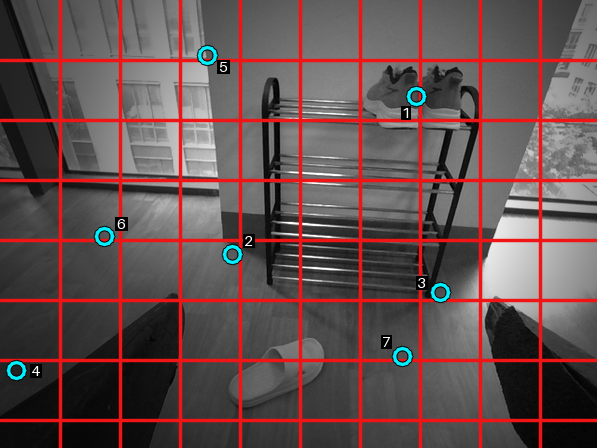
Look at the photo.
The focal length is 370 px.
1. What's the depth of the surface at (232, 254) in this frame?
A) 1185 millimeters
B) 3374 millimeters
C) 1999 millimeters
A
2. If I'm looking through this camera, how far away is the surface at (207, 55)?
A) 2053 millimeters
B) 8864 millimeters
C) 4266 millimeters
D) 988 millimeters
D
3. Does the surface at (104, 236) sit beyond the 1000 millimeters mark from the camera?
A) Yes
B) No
A
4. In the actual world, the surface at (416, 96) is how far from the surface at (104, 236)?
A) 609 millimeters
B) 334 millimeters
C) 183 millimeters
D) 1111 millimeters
D
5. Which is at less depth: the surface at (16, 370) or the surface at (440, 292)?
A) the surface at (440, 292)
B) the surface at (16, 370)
B
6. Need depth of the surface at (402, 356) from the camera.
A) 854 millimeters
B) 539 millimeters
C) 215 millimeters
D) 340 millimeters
A
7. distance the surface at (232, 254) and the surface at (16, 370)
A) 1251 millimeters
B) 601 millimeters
B
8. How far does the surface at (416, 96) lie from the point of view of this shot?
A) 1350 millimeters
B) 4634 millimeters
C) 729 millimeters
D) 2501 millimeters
C
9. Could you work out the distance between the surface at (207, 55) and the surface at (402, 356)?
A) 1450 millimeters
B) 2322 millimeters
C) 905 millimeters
C
